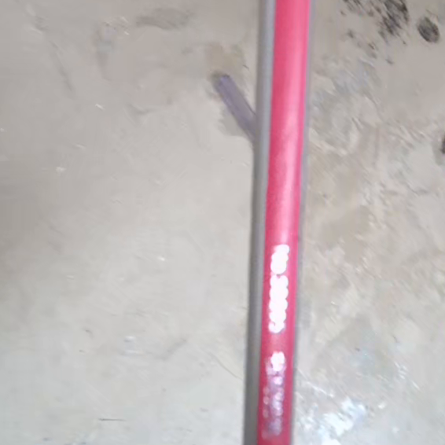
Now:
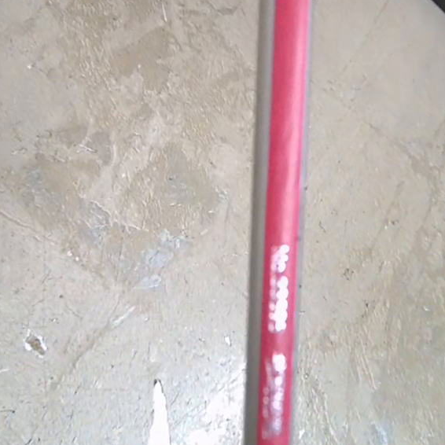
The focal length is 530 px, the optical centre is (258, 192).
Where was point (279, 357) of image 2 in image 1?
moved
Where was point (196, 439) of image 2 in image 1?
out of view
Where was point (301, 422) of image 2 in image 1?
out of view
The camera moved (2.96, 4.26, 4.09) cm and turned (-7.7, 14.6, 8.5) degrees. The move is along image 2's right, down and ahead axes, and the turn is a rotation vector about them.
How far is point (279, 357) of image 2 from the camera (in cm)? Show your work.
Match in image 1: it moved, so can't triangulate
Estimated depth ≈ 7.0 cm
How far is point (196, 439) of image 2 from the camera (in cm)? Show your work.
Match in image 1: out of view, so can't triangulate
Estimated depth ≈ 23.0 cm
